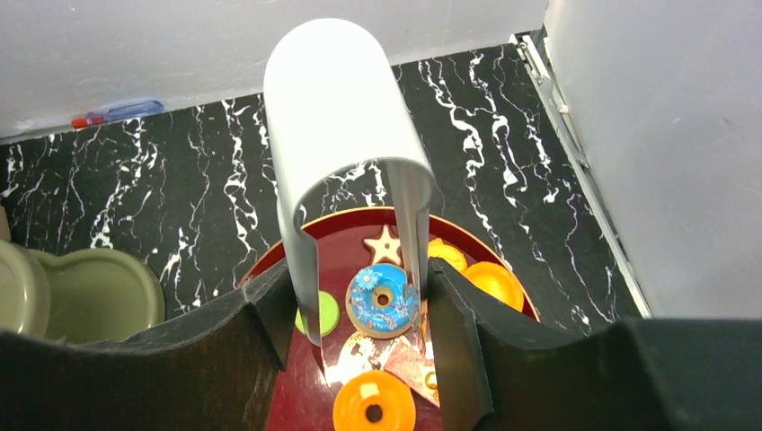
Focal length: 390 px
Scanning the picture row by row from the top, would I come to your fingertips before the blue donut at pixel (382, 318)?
Yep.

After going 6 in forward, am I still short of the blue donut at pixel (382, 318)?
Nope.

